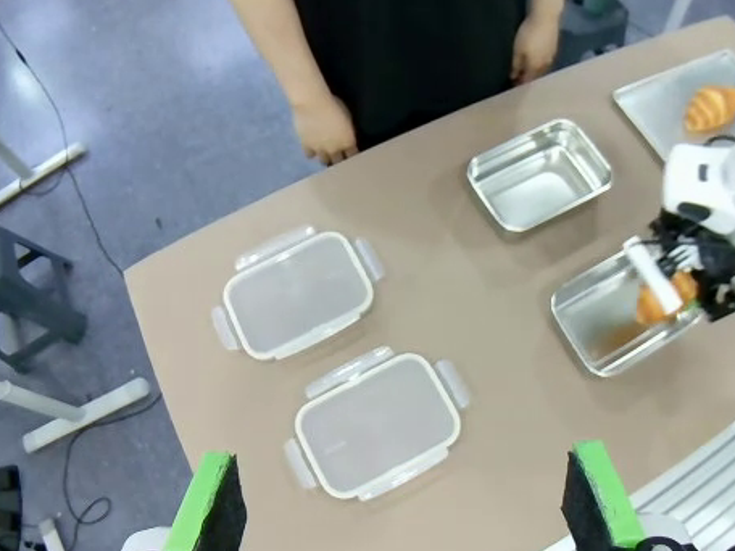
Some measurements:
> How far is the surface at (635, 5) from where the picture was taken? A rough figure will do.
207 cm from the camera.
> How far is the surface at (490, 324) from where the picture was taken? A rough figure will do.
74 cm from the camera.
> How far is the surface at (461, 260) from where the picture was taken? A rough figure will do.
78 cm from the camera.
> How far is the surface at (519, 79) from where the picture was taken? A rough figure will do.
99 cm from the camera.
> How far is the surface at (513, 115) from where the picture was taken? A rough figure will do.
86 cm from the camera.
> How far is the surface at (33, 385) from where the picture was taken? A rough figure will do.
172 cm from the camera.
